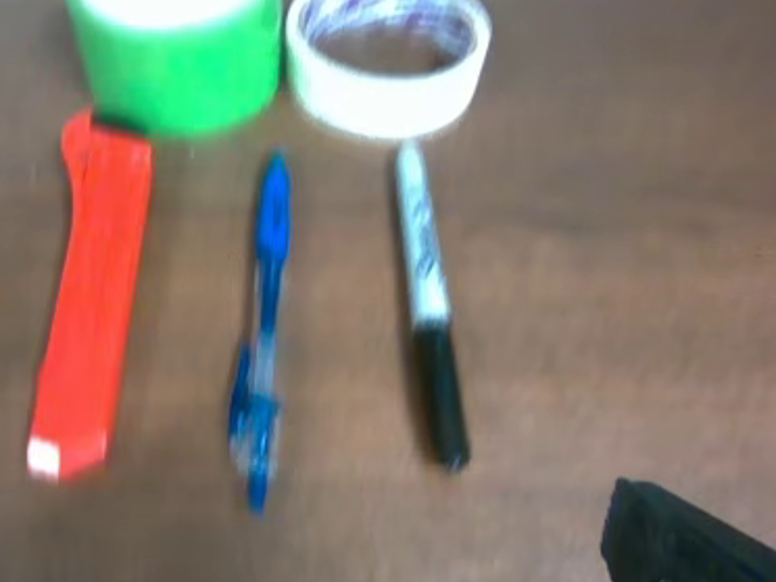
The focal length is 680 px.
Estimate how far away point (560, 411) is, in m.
0.218
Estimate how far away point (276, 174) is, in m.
0.268
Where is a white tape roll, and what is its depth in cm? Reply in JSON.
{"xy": [384, 107], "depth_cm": 28.5}
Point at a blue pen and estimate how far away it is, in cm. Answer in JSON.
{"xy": [255, 403], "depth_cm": 21.1}
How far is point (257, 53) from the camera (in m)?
0.281
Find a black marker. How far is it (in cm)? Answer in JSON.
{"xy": [430, 309], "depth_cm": 22.8}
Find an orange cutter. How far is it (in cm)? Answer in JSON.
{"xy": [107, 153], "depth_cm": 26.5}
